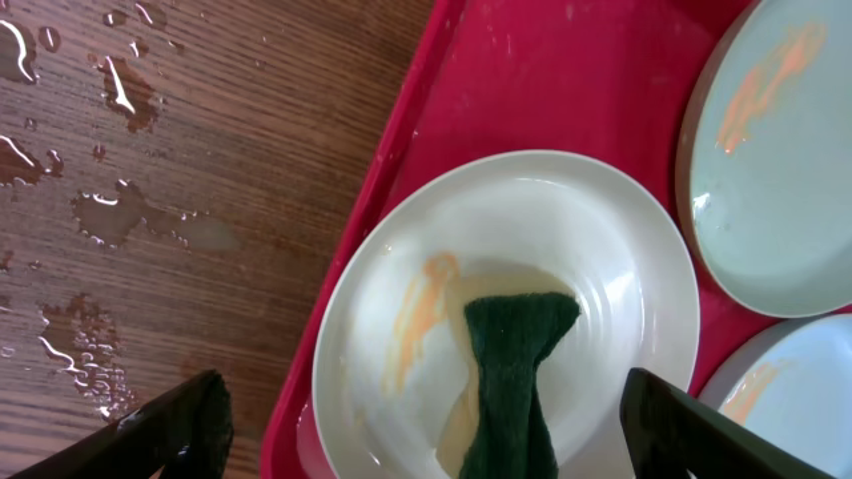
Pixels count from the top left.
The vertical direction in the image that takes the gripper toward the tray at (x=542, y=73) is up.
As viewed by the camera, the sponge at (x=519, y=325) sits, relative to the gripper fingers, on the right.
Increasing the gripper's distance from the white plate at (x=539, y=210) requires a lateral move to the left.
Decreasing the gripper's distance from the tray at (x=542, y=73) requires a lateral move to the right.
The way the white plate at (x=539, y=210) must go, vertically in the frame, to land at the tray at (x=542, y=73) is up.
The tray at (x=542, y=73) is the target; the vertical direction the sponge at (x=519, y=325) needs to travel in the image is up.
